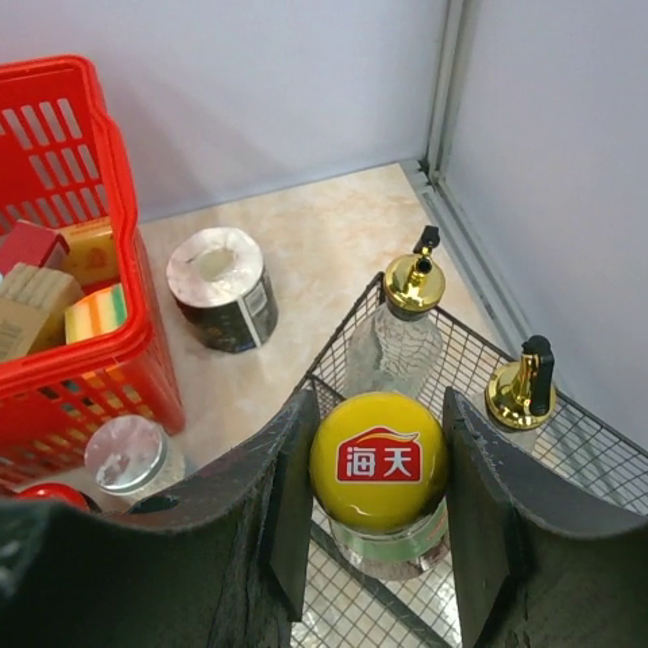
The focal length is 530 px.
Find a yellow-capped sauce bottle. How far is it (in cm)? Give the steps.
Position in the image: (377, 452)
Endpoints: (314, 487), (446, 485)
Span in pixels = √((446 − 314)² + (487 − 485)²) = 132 px
Real span ≈ 3.0 cm
Distance from the camera = focal length × real span / span in pixels = 530 × 3.0 / 132 = 12.0 cm
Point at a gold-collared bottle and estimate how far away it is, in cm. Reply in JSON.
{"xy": [394, 347], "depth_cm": 34.5}
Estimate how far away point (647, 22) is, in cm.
39.8
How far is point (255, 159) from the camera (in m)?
0.696
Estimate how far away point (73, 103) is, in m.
0.493
